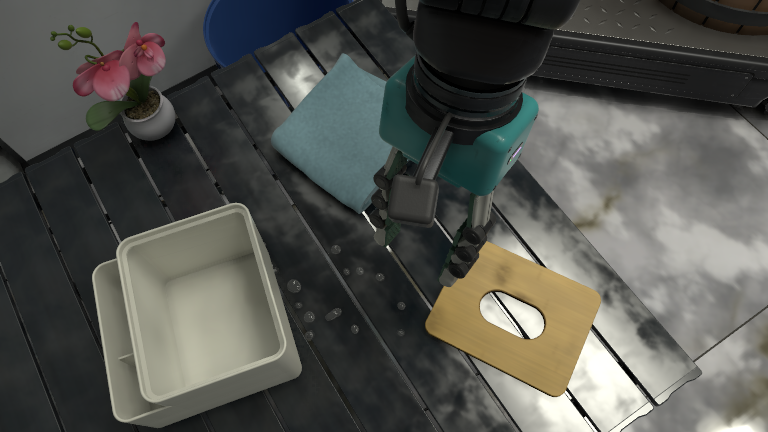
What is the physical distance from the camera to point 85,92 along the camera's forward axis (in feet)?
1.847

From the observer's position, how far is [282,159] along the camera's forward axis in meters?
0.665

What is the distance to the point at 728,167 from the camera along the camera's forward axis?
3.652 ft

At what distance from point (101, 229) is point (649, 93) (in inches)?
39.78

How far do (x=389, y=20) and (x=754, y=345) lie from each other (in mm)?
771

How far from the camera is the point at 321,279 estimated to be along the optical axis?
0.605 m

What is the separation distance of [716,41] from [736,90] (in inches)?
4.01

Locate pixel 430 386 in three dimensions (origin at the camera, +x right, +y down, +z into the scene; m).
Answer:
(0.042, 0.155, 0.557)

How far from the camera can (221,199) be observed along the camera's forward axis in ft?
2.124

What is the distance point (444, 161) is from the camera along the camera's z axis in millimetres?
371

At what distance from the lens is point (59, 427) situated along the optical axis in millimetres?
556

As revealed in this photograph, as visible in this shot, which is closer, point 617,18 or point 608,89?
point 617,18

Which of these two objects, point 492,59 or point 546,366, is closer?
point 492,59

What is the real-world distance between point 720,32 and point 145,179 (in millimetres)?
956

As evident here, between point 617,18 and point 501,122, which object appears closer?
point 501,122

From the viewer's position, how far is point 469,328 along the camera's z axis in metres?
0.571

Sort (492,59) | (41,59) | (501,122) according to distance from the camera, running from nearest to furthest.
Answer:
1. (492,59)
2. (501,122)
3. (41,59)

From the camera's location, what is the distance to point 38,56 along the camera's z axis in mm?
971

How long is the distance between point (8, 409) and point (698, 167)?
1.105m

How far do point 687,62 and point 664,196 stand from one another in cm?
23.3

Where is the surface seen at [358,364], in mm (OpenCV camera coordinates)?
(-24, 138, 568)

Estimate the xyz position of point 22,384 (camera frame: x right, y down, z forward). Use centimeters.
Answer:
(-33.9, 15.8, 57.4)

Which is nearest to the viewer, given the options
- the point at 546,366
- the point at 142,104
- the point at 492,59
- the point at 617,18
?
the point at 492,59
